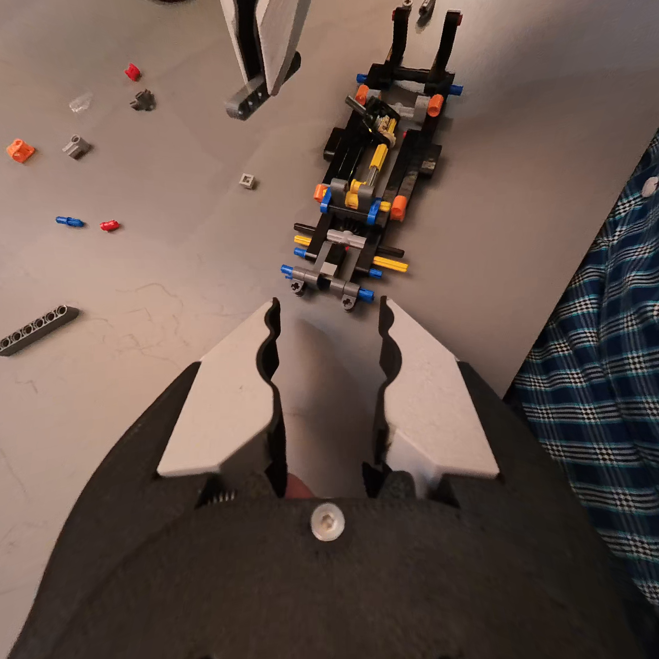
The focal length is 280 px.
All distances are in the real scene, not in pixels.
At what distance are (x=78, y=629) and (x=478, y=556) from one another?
0.06 m

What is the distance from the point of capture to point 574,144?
0.17 metres

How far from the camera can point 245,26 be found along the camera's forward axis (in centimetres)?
12.6

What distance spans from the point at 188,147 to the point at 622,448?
0.32m

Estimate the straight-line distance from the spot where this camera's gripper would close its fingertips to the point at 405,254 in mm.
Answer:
59

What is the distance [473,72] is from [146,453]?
282 millimetres

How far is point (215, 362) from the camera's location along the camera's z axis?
0.09 meters

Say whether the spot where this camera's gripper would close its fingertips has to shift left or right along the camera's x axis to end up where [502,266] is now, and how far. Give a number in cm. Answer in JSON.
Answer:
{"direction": "right", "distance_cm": 10.3}

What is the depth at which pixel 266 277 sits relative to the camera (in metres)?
0.18

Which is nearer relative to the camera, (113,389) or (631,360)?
(631,360)

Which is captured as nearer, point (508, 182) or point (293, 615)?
point (293, 615)

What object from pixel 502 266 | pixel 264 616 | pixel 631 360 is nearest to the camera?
pixel 264 616

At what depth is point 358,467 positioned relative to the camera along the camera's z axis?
0.15 metres

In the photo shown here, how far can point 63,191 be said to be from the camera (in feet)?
0.66

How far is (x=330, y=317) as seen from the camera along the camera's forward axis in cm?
16.8

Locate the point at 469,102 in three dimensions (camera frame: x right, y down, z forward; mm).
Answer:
(95, -154, 188)

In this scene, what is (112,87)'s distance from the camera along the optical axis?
0.713ft

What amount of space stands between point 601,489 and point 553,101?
0.23m

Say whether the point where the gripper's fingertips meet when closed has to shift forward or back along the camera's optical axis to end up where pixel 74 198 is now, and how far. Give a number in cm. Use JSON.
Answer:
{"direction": "forward", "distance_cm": 4.8}

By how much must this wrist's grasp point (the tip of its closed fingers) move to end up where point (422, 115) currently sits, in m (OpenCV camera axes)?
(0.060, -0.122, 0.026)

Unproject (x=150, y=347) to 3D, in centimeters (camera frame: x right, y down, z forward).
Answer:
(-11.2, 1.1, 17.4)

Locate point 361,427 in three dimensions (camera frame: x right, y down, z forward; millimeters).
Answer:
(18, 55, 154)

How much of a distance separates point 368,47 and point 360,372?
237 millimetres

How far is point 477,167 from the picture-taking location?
178 mm

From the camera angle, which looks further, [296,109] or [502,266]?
[296,109]

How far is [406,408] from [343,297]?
0.09 metres

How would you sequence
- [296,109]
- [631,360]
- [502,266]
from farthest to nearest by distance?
[296,109]
[502,266]
[631,360]
